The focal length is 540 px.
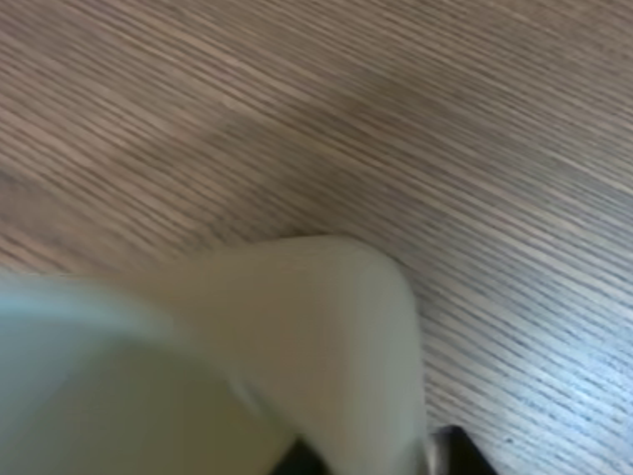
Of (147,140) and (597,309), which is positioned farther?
(147,140)

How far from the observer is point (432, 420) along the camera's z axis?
220 millimetres

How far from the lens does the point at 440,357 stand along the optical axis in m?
0.222

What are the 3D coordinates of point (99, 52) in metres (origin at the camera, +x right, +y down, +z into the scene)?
(-0.101, -0.087, 0.273)

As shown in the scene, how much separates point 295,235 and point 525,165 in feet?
0.340

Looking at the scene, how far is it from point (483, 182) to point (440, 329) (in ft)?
0.214

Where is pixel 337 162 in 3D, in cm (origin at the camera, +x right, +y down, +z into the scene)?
(1.0, -3.3, 24.1)

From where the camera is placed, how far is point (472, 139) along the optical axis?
0.228 meters

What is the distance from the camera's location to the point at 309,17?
0.251 m

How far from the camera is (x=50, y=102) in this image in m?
0.275

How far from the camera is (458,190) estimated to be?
227mm

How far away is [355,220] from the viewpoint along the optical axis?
23.6cm

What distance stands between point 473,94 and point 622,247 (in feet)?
0.297

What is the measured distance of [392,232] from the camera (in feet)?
0.760

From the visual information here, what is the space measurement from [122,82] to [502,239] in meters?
0.189

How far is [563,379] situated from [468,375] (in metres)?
0.039

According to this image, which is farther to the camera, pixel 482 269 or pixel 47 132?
pixel 47 132

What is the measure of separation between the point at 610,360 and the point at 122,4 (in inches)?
10.75

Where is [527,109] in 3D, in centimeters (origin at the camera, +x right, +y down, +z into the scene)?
(9.1, -5.5, 22.4)

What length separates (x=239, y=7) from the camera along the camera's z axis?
0.851 feet
